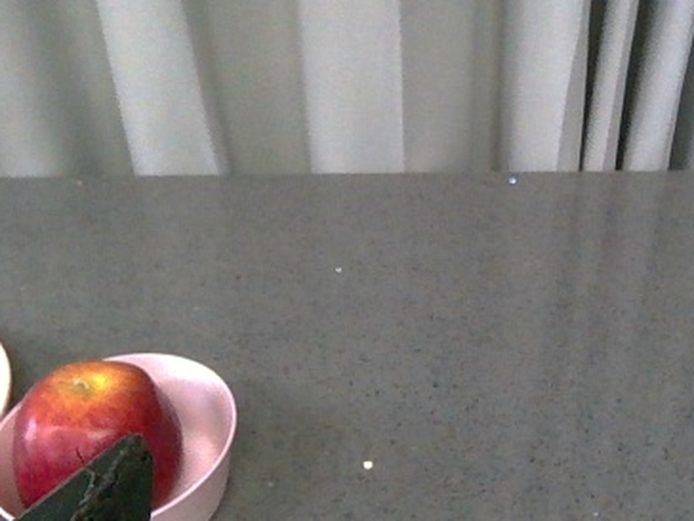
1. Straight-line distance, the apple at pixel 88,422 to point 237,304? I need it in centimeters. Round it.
21
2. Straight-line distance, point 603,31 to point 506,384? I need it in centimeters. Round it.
34
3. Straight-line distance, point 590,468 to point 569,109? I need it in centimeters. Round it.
37
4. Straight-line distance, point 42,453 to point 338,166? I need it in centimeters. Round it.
45
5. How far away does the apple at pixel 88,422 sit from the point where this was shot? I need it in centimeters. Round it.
35
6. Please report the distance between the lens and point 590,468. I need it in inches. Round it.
16
